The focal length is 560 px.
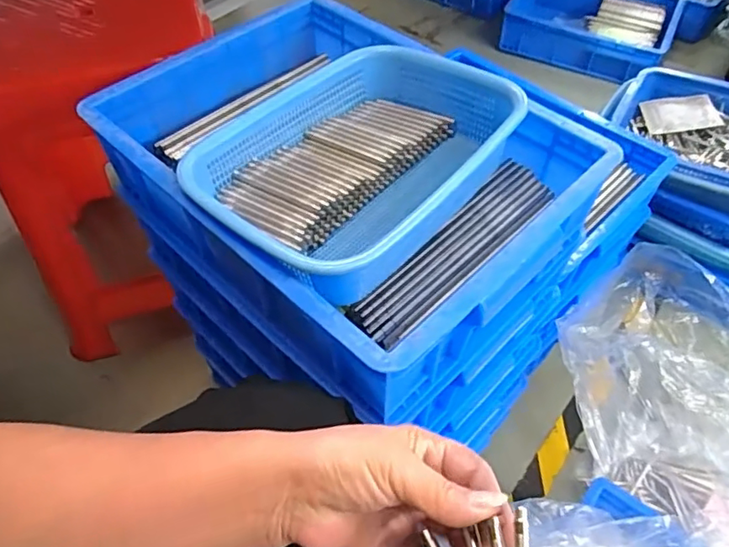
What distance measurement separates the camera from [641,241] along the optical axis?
906mm

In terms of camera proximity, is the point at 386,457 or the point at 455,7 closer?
the point at 386,457

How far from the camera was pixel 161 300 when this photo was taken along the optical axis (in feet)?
2.884

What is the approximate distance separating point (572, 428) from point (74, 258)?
78.1cm

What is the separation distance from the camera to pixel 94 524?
0.303 metres

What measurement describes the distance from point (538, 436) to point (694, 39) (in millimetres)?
1287

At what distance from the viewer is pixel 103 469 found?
317mm

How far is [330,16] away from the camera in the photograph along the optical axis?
64.1cm

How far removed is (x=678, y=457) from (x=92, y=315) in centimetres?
88.7

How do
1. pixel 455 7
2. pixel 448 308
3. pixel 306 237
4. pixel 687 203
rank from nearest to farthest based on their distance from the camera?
pixel 448 308, pixel 306 237, pixel 687 203, pixel 455 7

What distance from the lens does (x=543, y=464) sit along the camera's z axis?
0.833 metres

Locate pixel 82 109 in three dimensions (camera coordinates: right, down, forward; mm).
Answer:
(-255, -148, 516)

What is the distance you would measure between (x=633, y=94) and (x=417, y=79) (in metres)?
0.567

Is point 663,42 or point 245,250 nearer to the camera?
point 245,250

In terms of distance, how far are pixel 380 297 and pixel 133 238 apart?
853mm

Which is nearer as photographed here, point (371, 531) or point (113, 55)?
point (371, 531)

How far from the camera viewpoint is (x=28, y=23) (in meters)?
0.708

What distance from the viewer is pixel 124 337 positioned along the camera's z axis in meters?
0.976

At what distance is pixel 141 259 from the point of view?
118.2cm

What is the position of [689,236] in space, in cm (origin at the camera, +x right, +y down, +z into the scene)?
(52.1, -6.0, 89.9)

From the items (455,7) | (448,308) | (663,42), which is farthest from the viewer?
(455,7)

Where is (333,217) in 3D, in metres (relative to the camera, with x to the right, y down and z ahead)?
(-0.027, -0.049, 0.501)

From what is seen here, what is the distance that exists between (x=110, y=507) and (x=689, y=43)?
1.783 metres
